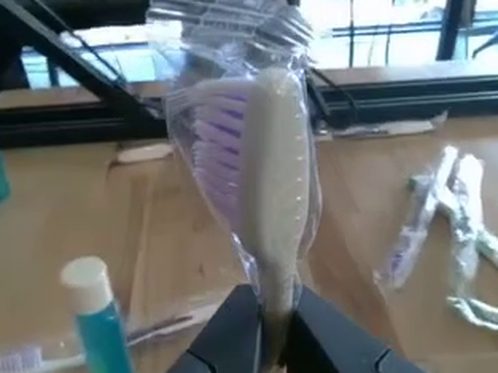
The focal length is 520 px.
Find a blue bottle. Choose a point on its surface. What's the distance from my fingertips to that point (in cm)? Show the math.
Where the fingertips would meet: pixel (278, 302), depth ≈ 10.9 cm
Blue bottle: pixel (85, 271), depth ≈ 25.2 cm
Ahead = object depth - fingertip depth = 25.2 - 10.9 = 14.3 cm
Right of the fingertips ≈ -8.1 cm
Down from the fingertips ≈ 1.0 cm
Total distance = √(ahead² + right² + down²) = √(14.3² + (-8.1)² + 1.0²) = 16.5 cm
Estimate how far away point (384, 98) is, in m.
0.604
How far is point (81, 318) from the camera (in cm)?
25.9
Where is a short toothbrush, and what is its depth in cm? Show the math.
Location: (252, 125)
Edges: (244, 79), (272, 358)
Apparent size = √((272 - 244)² + (358 - 79)²) = 280 px
Physical size ≈ 5.0 cm
Depth = focal length × physical size / apparent size = 520 × 5.0 / 280 = 9.3 cm
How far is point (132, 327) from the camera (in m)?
0.339
